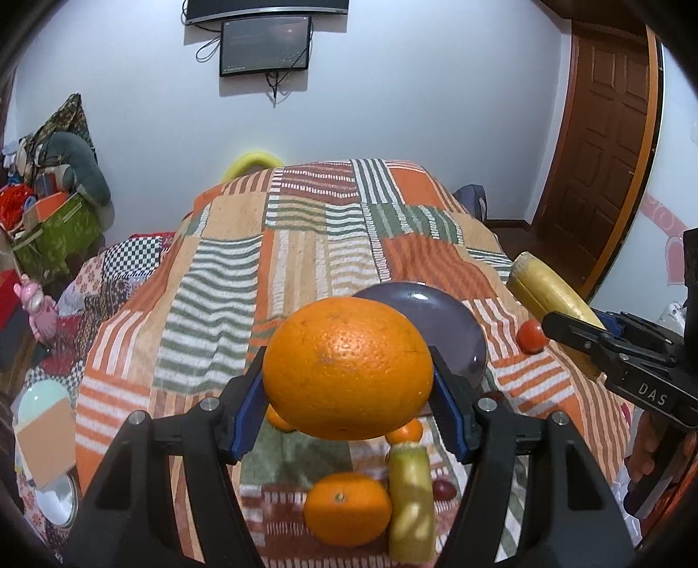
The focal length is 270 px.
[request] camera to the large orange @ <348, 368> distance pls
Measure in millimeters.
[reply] around 74mm
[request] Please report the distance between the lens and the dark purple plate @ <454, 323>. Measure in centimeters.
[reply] around 33.2cm
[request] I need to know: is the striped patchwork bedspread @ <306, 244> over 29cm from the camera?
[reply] yes
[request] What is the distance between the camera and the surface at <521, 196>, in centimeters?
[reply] around 178.7cm
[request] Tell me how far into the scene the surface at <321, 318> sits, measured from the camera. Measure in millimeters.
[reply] around 82mm
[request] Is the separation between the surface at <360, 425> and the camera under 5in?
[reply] yes
